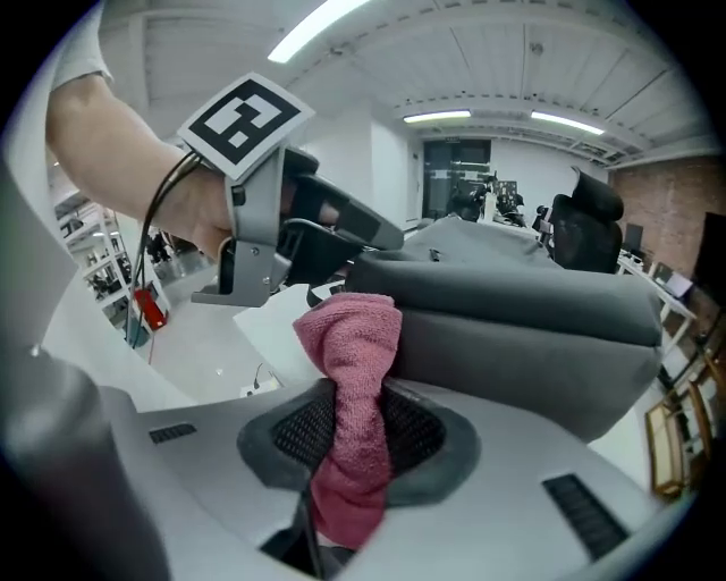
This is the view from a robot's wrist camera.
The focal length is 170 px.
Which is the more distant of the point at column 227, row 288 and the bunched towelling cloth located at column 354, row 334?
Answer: The point at column 227, row 288
